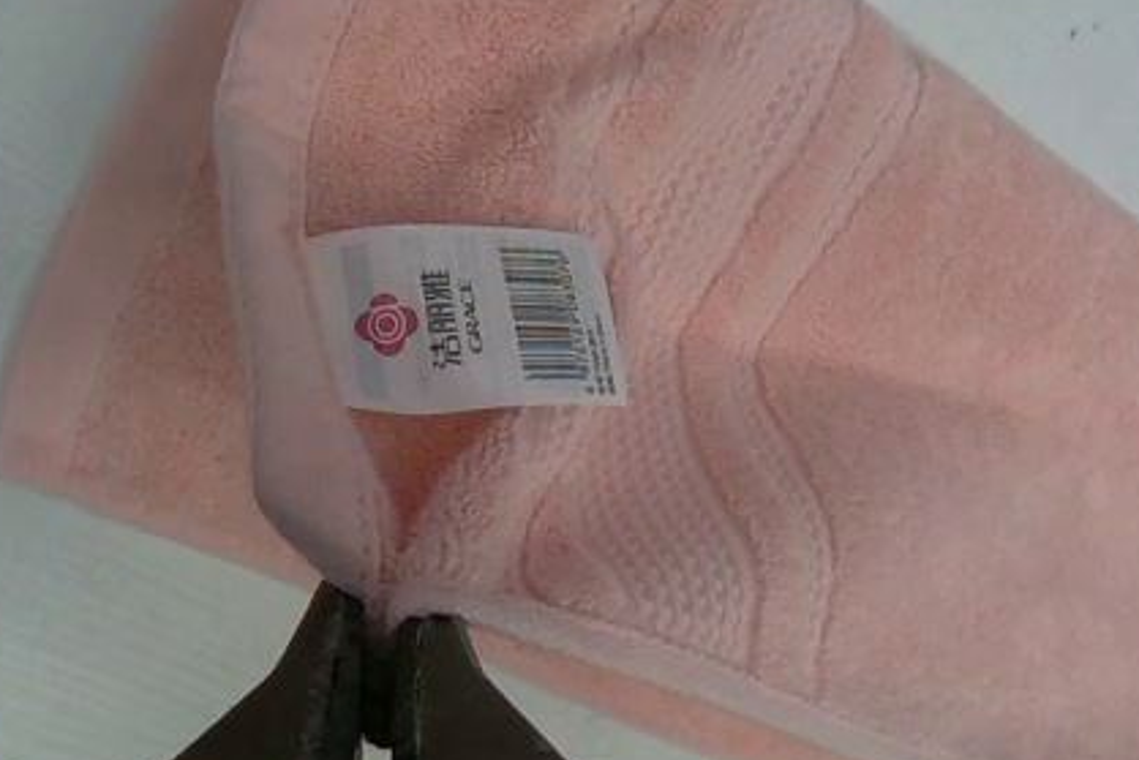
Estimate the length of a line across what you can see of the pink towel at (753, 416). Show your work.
Physical span ≈ 18.2 cm
Opposite edges: (636, 718), (900, 40)
Apparent span = √((900 − 636)² + (718 − 40)²) = 728 px
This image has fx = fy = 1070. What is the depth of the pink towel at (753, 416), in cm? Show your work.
Depth = focal length × physical span / apparent span = 1070 × 18.2 / 728 = 26.8 cm
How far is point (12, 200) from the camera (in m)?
0.201
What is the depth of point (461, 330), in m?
0.182
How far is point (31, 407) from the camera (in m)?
0.217
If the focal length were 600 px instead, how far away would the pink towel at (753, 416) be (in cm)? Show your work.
Depth = focal length × physical span / apparent span = 600 × 18.2 / 728 = 15.0 cm
